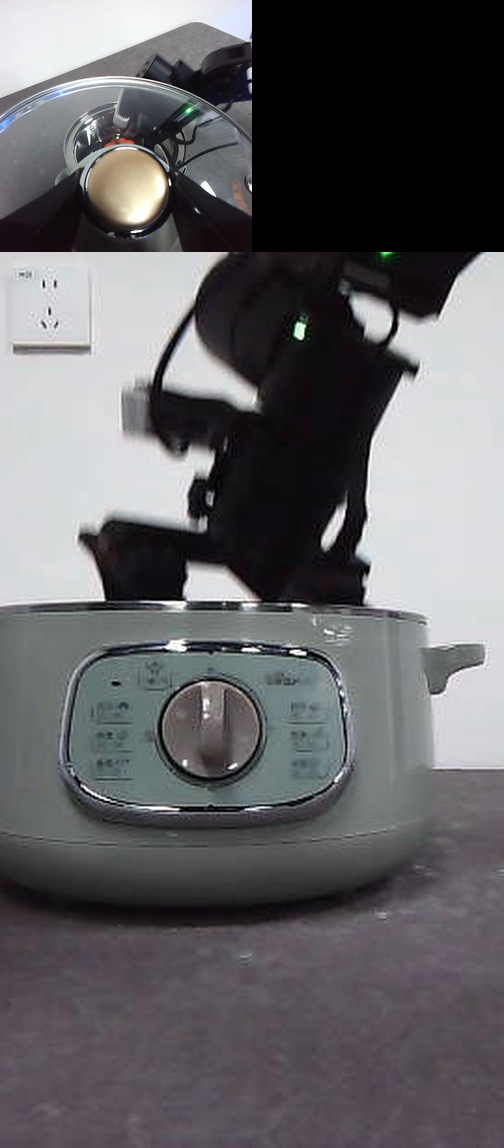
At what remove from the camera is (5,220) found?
7.3 centimetres

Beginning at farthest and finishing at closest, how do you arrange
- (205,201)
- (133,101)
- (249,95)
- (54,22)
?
(54,22) > (249,95) > (133,101) > (205,201)

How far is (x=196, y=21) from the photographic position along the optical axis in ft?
3.834

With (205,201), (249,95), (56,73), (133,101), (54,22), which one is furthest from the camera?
(56,73)

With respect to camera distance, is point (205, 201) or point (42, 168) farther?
point (42, 168)

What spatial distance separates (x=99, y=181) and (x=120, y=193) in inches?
0.43

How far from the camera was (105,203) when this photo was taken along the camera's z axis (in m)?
0.101

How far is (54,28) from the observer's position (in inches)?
29.57

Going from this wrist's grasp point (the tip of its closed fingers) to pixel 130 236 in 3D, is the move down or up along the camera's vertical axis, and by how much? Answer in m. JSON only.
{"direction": "down", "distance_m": 0.018}

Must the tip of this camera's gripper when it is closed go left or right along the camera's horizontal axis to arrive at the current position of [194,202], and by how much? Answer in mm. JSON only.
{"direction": "right", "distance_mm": 26}

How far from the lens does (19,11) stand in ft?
2.159

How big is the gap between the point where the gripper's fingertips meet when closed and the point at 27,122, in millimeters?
99

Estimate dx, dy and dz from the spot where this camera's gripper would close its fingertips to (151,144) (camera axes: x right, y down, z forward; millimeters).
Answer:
(24, -10, 93)

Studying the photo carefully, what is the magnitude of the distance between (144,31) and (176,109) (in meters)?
0.869

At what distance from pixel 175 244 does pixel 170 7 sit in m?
1.052

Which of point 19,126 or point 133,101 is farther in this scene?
point 133,101

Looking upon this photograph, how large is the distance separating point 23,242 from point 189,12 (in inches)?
47.77

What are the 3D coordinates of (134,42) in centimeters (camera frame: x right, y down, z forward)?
(3.6, -35.1, 100.5)

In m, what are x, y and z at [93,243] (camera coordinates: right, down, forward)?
(-0.016, 0.057, 0.115)

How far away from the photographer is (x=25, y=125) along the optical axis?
186 mm

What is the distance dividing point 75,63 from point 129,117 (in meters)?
0.724

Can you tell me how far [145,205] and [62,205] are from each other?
34 mm

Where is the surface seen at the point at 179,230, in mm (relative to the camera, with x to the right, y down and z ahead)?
(24, 47, 108)

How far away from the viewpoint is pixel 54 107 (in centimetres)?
19.7

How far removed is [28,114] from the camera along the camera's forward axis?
0.618 feet

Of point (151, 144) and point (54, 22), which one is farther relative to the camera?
point (54, 22)

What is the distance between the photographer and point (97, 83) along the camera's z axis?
8.22 inches
